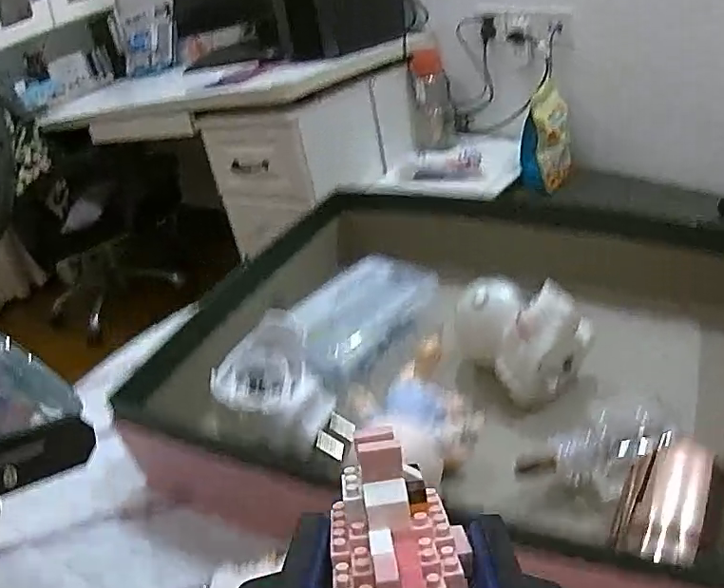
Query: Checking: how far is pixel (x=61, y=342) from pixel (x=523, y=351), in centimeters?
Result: 199
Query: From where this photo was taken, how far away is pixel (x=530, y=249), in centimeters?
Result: 37
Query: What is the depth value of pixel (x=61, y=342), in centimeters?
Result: 189
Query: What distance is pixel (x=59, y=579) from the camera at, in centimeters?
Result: 23
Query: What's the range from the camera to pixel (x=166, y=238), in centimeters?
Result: 207
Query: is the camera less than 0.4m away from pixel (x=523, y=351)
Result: Yes
